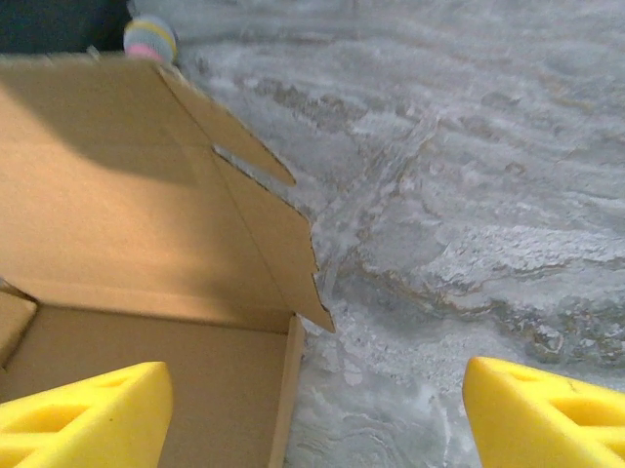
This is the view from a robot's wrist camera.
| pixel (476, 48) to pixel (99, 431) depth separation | 12 in. |
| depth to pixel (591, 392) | 3 in. |
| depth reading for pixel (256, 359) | 10 in. |
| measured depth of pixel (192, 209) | 6 in. |
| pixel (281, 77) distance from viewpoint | 16 in. |
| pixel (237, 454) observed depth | 9 in. |
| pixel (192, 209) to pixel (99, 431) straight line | 4 in. |
